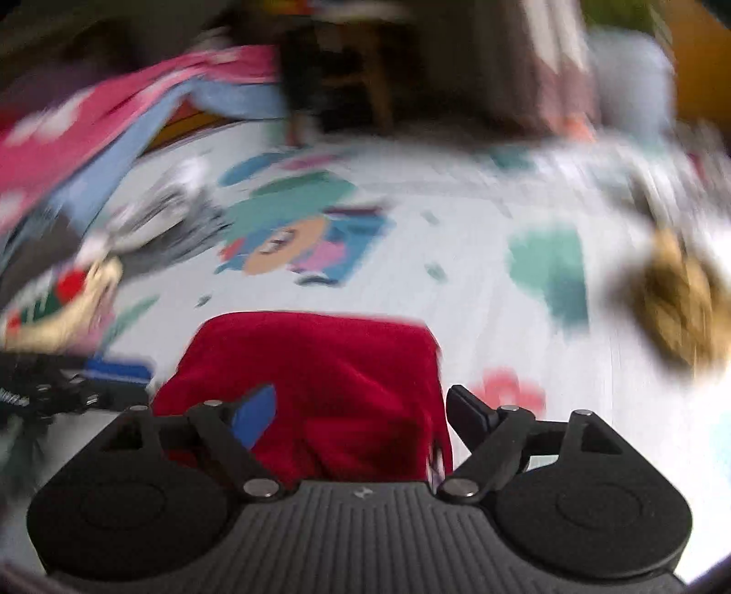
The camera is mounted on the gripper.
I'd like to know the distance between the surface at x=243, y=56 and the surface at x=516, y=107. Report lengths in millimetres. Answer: approx 845 millimetres
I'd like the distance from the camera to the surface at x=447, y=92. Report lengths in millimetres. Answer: Looks like 1140 millimetres.
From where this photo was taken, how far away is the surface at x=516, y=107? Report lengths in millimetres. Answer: Approximately 726 millimetres.
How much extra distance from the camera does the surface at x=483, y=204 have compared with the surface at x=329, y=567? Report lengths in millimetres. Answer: Looks like 447 millimetres.
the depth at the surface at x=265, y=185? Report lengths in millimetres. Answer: 806 millimetres from the camera.
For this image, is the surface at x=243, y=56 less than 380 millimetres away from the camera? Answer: no
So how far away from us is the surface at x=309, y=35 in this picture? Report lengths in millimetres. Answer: 842 millimetres.
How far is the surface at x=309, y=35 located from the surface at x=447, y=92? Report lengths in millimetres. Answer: They're about 594 millimetres apart.
